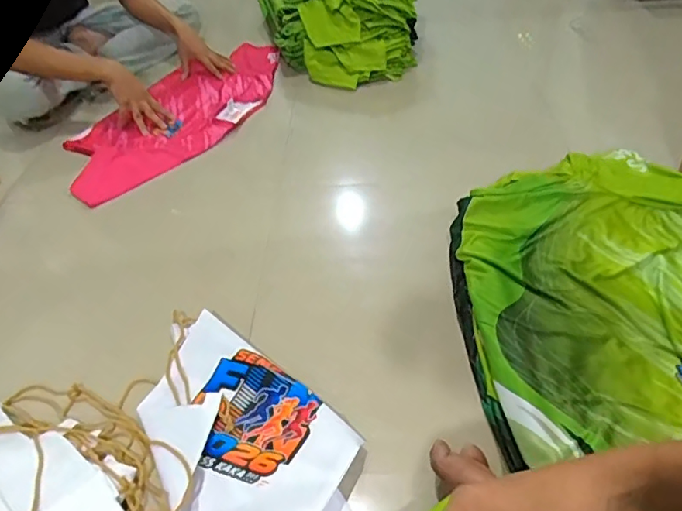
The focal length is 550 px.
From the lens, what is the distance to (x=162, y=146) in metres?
1.232

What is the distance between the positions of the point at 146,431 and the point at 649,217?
76.2 centimetres

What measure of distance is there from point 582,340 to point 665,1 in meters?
1.319

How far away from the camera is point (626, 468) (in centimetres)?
34.3

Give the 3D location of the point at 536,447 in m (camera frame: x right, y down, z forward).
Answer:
(0.218, 0.214, 0.611)

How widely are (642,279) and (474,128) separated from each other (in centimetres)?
84.9

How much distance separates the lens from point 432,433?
28.27 inches

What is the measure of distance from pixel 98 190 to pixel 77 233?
13.0cm

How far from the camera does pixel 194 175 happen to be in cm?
113.7

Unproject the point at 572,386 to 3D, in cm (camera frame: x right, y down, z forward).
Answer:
(27.9, 15.9, 66.1)

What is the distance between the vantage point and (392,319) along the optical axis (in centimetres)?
92.1

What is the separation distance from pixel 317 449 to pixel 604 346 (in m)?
0.384

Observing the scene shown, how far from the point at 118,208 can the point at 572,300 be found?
0.836 meters

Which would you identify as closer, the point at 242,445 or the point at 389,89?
the point at 242,445

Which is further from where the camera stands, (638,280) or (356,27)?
(356,27)

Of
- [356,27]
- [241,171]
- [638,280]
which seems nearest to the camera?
[638,280]

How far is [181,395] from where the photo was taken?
75.1cm

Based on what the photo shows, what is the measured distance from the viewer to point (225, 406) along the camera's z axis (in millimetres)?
733

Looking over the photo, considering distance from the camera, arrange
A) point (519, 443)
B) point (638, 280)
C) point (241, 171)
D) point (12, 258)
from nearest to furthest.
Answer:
point (519, 443) < point (638, 280) < point (12, 258) < point (241, 171)

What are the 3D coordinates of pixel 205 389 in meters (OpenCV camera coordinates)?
(-0.187, 0.185, 0.756)

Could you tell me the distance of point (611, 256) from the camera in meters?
0.781

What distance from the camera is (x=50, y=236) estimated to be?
102.3 centimetres

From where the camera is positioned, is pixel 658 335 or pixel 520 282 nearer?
pixel 658 335
